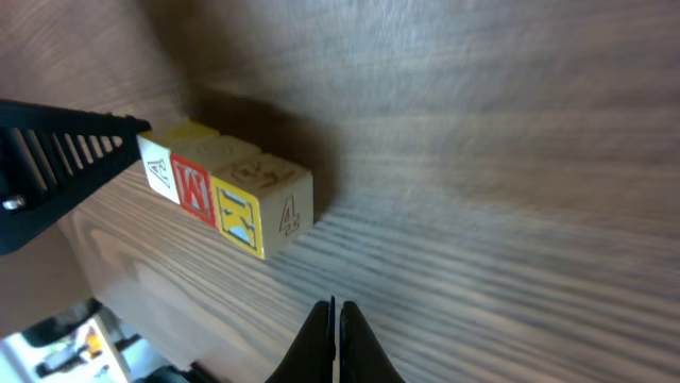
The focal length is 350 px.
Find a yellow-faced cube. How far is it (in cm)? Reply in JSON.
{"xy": [262, 193], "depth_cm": 12.5}
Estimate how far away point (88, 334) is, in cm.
153.4
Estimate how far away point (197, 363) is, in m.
0.378
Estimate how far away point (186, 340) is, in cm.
36.6
